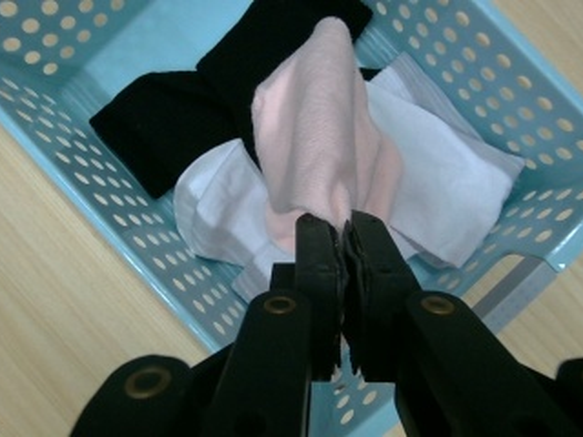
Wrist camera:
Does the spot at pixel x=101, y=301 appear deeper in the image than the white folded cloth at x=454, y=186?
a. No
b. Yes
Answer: b
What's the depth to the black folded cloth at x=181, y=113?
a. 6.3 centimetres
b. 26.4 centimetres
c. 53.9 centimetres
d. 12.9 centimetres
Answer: b
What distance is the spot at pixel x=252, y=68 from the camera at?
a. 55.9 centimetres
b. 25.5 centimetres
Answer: b
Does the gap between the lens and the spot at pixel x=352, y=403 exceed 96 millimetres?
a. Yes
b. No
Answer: a
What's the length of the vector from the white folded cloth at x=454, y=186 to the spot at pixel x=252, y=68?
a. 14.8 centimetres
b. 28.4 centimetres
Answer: a
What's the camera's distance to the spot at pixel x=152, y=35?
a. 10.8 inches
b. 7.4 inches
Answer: a
